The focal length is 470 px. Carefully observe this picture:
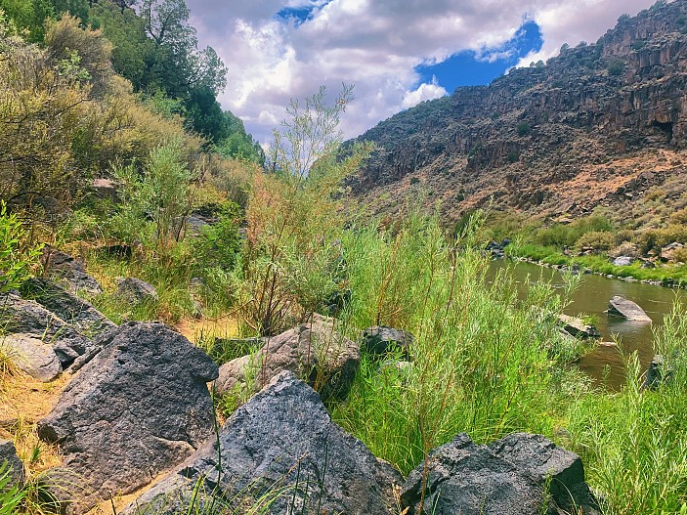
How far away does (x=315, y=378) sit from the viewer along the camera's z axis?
10.7 ft

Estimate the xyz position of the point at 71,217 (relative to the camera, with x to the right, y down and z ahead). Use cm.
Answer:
(-330, -49, 573)

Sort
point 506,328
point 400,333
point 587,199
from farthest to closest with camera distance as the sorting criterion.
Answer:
1. point 587,199
2. point 400,333
3. point 506,328

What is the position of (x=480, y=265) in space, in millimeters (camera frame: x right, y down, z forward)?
(1127, 63, 3845)

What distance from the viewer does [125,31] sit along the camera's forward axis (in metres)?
33.2

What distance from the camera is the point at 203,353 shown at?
292 cm

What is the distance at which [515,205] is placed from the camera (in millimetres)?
51774

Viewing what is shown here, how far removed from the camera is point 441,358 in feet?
8.26

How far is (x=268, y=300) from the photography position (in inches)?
182

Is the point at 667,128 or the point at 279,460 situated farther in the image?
the point at 667,128

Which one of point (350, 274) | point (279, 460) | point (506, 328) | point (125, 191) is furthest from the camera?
point (125, 191)

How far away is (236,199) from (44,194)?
34.8 ft

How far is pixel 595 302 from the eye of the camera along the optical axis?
14394mm

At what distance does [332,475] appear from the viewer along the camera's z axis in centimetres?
207

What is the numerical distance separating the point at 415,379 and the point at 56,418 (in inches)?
72.2

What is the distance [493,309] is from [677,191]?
37860 millimetres

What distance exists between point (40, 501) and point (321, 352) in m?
1.64

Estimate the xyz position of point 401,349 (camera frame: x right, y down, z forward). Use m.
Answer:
(0.45, 0.72, 3.67)

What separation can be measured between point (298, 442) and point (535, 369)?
1853 mm

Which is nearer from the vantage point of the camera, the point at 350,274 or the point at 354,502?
the point at 354,502

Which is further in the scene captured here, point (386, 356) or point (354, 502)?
point (386, 356)

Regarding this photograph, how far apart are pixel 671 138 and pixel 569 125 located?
1802cm

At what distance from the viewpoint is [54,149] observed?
5.36 meters
